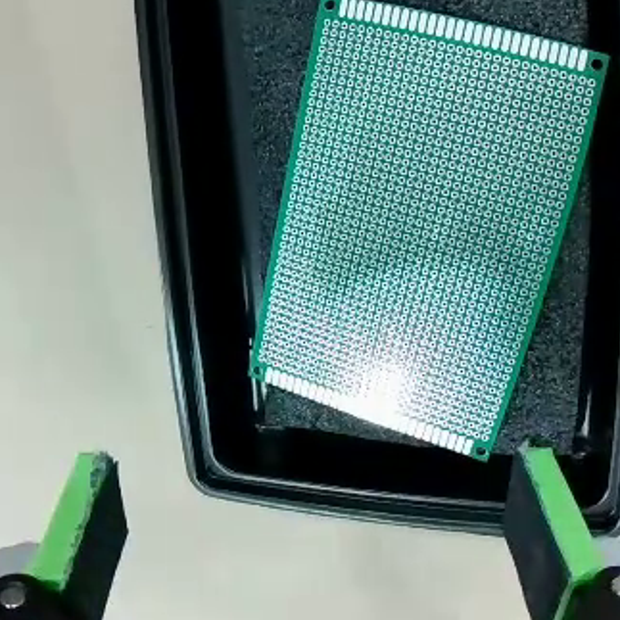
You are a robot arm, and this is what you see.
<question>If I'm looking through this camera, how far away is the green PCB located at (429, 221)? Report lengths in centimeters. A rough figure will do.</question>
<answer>About 19cm.</answer>
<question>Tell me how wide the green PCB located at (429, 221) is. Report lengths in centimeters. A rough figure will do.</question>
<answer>Approximately 8cm.</answer>
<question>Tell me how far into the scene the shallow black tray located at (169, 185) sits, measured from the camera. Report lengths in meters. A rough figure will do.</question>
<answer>It's roughly 0.20m from the lens.</answer>
